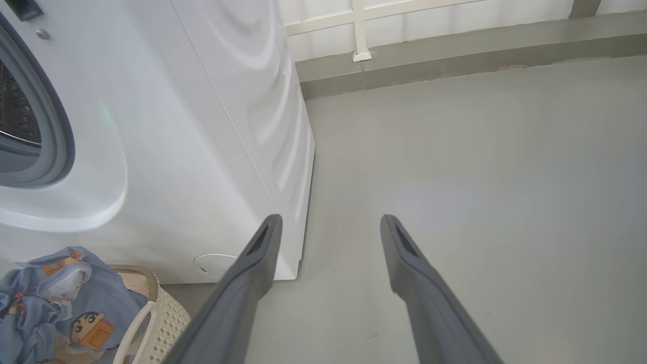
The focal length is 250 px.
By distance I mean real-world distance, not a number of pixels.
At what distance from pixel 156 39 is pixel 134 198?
18.9cm

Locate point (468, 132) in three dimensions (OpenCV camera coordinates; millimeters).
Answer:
(351, -116, 594)

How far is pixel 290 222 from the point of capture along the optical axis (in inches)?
15.99

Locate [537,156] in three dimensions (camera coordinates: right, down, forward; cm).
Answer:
(44.2, -5.0, 50.1)

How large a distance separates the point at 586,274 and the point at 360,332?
1.106 feet

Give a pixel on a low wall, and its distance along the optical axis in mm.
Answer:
[455, 50], 780 mm

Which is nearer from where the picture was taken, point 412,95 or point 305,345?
point 305,345

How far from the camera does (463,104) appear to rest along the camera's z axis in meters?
0.676

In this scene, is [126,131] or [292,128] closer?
[126,131]

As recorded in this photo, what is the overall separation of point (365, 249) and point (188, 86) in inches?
14.63

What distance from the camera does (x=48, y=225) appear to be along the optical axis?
1.139 ft

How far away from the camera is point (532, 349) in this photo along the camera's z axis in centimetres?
29.9

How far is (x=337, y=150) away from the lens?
0.660 metres

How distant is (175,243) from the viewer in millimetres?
347

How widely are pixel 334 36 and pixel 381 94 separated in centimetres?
29.1

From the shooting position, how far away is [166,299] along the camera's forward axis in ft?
1.167

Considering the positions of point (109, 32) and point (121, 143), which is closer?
point (109, 32)

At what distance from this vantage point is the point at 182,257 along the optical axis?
37.9 cm
